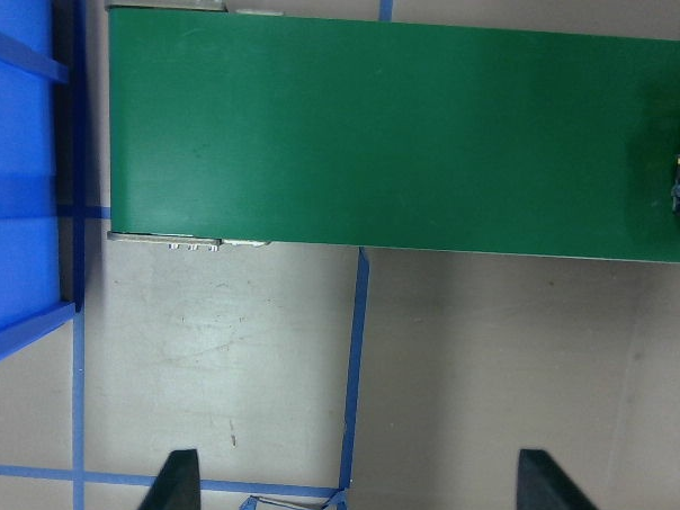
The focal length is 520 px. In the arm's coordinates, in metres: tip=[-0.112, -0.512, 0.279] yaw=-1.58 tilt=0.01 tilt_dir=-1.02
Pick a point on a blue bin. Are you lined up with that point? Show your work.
Blue bin: at (10, 304)
Spot straight below the gripper: (337, 303)
Gap right in the image ≈ -0.231 m
Gap up in the image ≈ 0.018 m
Image right, in the arm's axes = (cos(yaw), sin(yaw)) = (cos(-1.58), sin(-1.58)) = (-0.009, -1.000)
Image up, in the arm's axes = (-sin(yaw), cos(yaw)) = (1.000, -0.009)
Move = gap right · image right + gap up · image up = -0.231 · (-0.009, -1.000) + 0.018 · (1.000, -0.009) = (0.020, 0.231) m
Goal = tip + move = (-0.112, -0.512) + (0.020, 0.231) = (-0.092, -0.281) m
Distance to move = √(0.020² + 0.231²) = 0.232 m
Lined up (within 0.02 m)? 0.232 ≥ 0.02, so no
